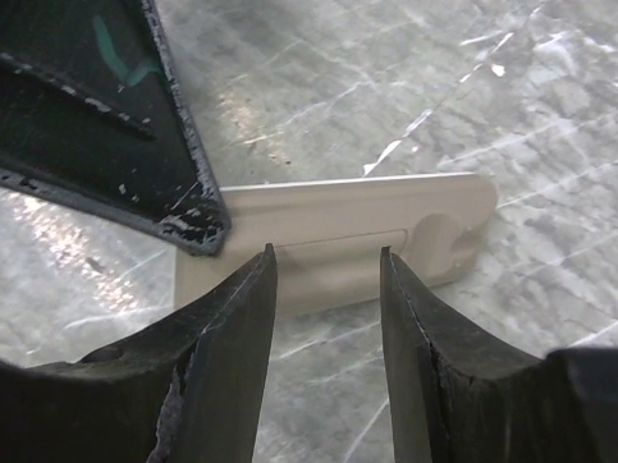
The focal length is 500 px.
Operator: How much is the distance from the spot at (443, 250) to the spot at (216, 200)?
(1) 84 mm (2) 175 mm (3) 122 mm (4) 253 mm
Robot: (1)
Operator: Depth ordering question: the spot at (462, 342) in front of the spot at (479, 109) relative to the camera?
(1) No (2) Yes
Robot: (2)
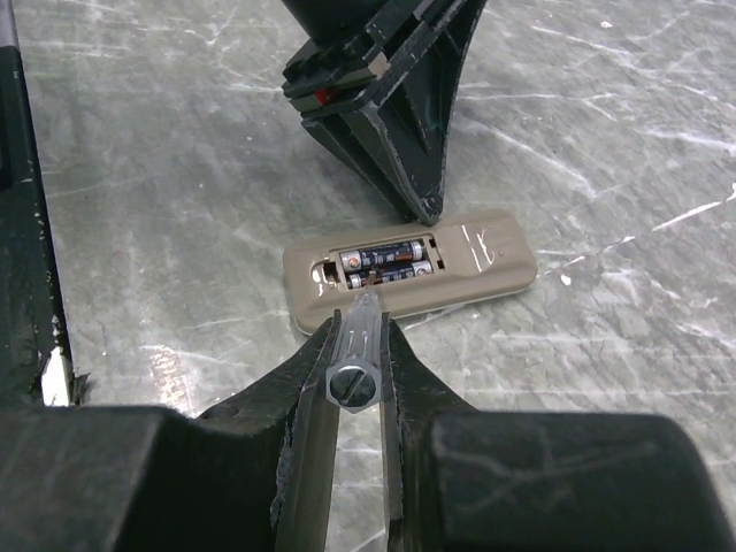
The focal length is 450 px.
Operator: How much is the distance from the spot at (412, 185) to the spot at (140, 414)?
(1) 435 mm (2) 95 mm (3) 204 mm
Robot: (3)
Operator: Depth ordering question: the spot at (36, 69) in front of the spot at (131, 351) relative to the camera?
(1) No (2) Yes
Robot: (1)
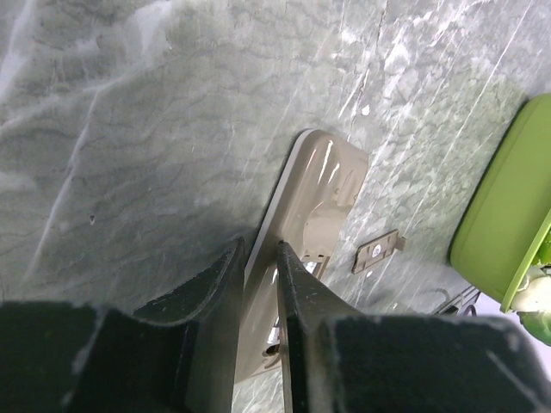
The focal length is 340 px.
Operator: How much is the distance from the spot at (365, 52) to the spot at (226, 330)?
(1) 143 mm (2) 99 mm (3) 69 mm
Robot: (1)
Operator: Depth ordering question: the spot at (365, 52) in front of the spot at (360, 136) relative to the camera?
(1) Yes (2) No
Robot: (1)
